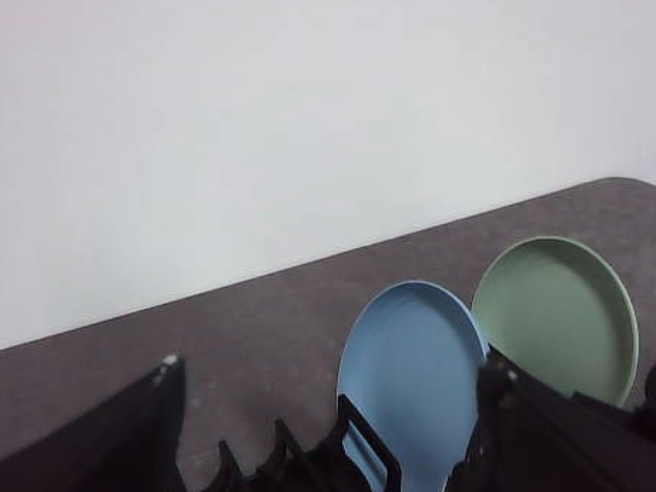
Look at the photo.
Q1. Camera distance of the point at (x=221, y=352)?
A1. 31.9 in

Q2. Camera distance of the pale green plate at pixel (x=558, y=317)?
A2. 25.1 in

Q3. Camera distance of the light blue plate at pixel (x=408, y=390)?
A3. 23.8 in

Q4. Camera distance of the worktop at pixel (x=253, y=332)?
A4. 33.2 in

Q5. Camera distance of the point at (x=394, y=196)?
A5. 40.2 in

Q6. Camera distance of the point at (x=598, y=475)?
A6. 3.4 in

